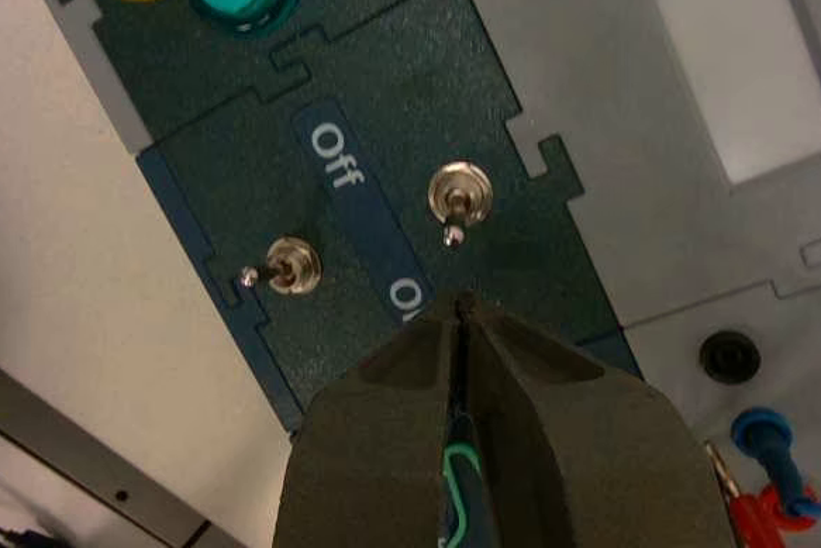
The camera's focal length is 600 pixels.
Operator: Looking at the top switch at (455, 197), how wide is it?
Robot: 17 millimeters.
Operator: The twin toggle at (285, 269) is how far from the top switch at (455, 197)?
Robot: 52 millimeters.
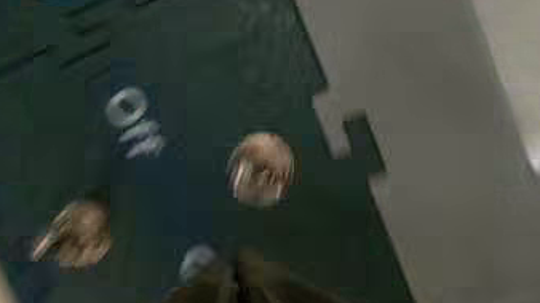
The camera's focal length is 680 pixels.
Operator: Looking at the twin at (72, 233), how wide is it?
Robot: 20 millimeters.
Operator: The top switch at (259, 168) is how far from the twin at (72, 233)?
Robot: 56 millimeters.
